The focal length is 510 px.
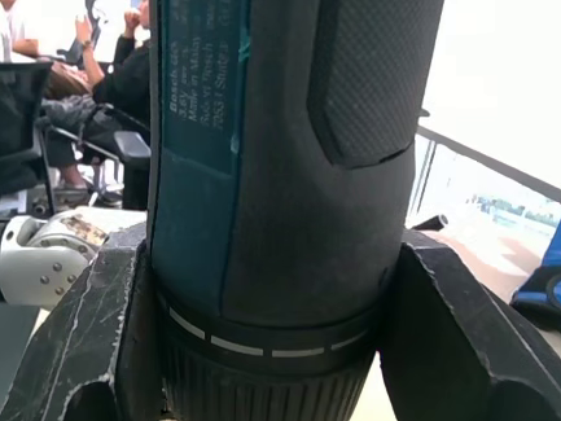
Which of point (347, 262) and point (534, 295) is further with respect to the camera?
point (534, 295)

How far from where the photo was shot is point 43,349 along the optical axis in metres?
0.060

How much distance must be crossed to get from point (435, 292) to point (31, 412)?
0.170 ft

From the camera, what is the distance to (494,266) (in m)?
0.722

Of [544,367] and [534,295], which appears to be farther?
[534,295]

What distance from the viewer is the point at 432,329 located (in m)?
0.072

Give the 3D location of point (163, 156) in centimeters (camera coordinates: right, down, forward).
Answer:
(-1.5, -0.7, 6.6)

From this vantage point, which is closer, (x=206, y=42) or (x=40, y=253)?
(x=206, y=42)

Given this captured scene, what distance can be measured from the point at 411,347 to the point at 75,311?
0.156 feet

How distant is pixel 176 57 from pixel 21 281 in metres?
0.317

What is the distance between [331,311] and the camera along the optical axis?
0.235 feet

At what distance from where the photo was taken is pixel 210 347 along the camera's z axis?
7.4 centimetres

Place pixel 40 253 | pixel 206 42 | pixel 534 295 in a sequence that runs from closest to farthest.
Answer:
pixel 206 42 < pixel 40 253 < pixel 534 295

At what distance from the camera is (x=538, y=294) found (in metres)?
0.594

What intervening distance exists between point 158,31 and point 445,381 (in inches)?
2.23

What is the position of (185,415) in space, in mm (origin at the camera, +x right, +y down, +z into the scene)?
(-16, 34, 87)

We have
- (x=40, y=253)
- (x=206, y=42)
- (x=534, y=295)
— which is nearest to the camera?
(x=206, y=42)

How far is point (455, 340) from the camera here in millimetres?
67

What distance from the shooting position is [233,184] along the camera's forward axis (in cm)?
6.1

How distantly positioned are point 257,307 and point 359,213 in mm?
18

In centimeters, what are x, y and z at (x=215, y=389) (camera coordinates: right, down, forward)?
(-1.0, 2.7, 7.8)

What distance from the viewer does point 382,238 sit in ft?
0.231
